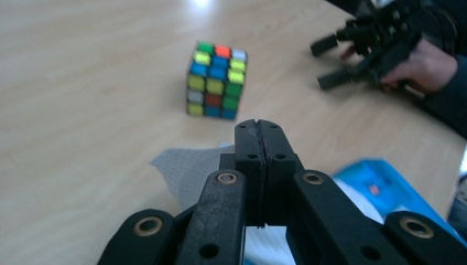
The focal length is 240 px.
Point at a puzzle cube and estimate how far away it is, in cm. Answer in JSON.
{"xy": [218, 66], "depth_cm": 23.9}
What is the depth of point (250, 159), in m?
0.082
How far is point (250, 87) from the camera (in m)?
0.316
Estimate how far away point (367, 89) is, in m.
0.366
